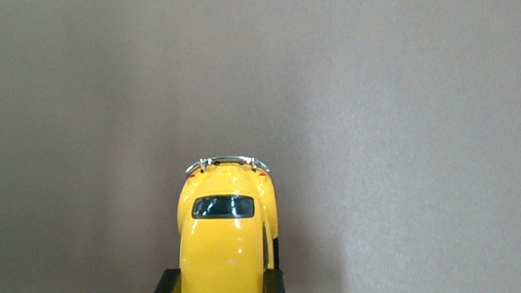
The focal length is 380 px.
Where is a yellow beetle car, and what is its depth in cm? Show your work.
Position in the image: (228, 206)
Opposite edges: (179, 266), (276, 267)
Apparent size = sqrt((276 - 179)**2 + (267 - 266)**2) = 97 px
True size ~ 4.1 cm
Depth = focal length * true size / apparent size = 380 * 4.1 / 97 = 16.1 cm
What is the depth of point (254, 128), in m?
0.187
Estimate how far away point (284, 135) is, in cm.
18.5
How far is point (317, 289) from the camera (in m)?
0.176
